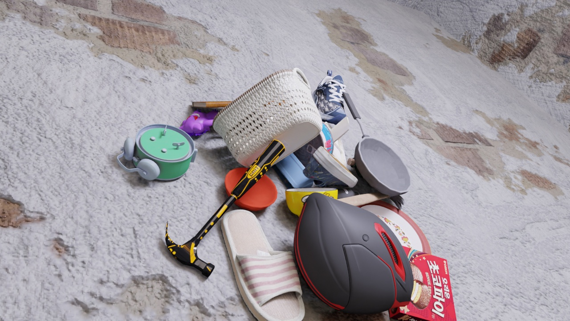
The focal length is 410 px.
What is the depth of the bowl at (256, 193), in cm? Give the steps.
Edges: (225, 189), (276, 189)
True size parallel to the image plane ~ 11.3 cm
Size in the image = 276 - 225 = 51 px
Distance from the camera = focal length * true size / size in the image = 410 * 11.3 / 51 = 90.8 cm
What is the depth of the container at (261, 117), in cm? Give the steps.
Edges: (227, 147), (311, 91)
True size parallel to the image plane ~ 23.8 cm
Size in the image = sqrt((311 - 227)**2 + (147 - 91)**2) = 101 px
Distance from the camera = focal length * true size / size in the image = 410 * 23.8 / 101 = 96.6 cm
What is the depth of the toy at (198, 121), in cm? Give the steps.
Edges: (179, 128), (217, 112)
True size parallel to the image plane ~ 10.2 cm
Size in the image = sqrt((217 - 179)**2 + (128 - 112)**2) = 41 px
Distance from the camera = focal length * true size / size in the image = 410 * 10.2 / 41 = 102.0 cm
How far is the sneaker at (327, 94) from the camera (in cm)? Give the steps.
Edges: (329, 70), (331, 123)
True size parallel to the image plane ~ 16.5 cm
Size in the image = sqrt((331 - 329)**2 + (123 - 70)**2) = 53 px
Distance from the camera = focal length * true size / size in the image = 410 * 16.5 / 53 = 127.6 cm
